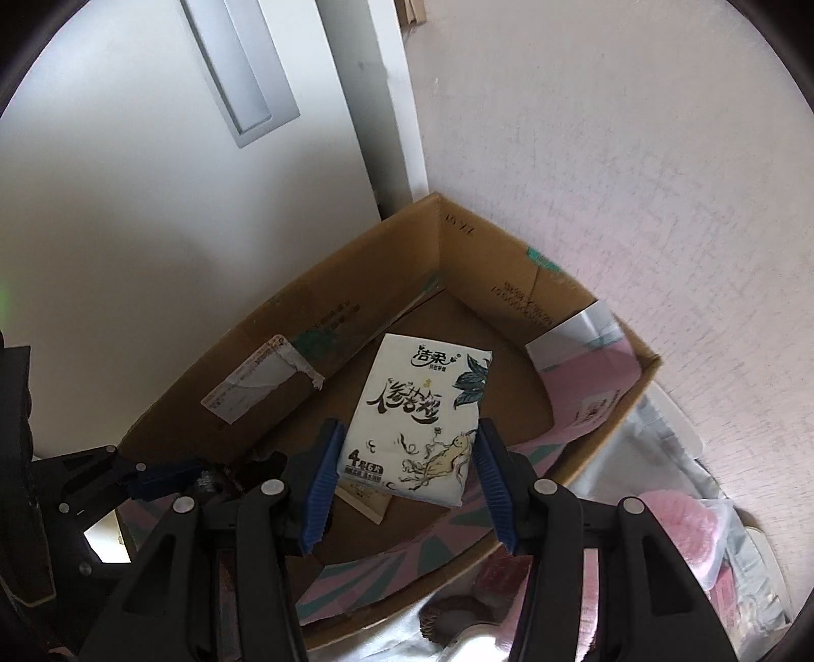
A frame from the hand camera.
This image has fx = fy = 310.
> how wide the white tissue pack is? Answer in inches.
1.7 inches
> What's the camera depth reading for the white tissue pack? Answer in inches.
4.3 inches
